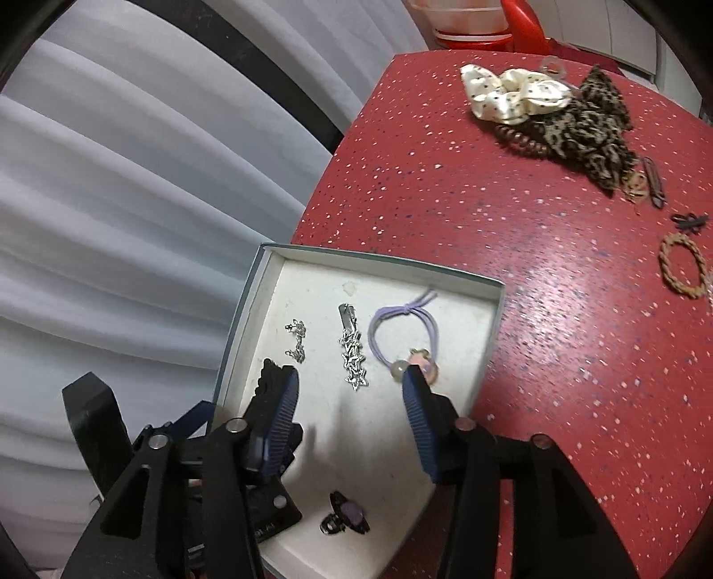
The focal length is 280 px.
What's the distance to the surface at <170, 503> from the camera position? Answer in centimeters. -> ~4.7 centimeters
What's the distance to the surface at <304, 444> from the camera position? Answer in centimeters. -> ~20.3 centimeters
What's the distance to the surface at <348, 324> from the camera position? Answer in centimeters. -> ~20.9 centimeters
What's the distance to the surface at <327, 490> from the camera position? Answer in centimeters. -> ~18.1 centimeters
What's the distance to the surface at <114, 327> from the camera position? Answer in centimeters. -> ~27.9 centimeters
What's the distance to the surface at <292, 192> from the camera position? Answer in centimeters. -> ~45.3 centimeters
